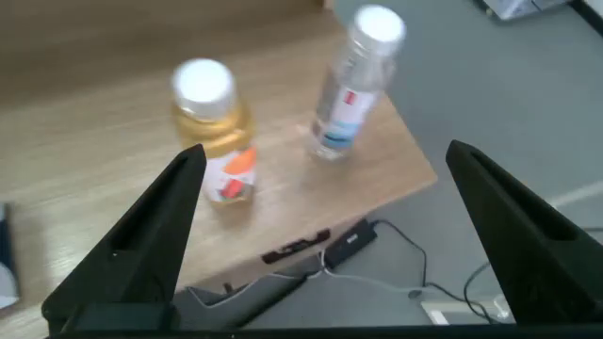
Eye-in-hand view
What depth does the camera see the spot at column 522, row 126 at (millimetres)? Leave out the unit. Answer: 1574
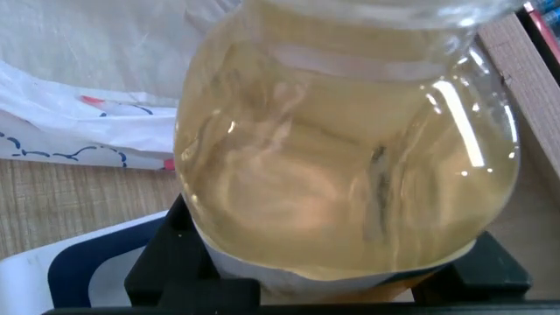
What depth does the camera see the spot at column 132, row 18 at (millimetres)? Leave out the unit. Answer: 278
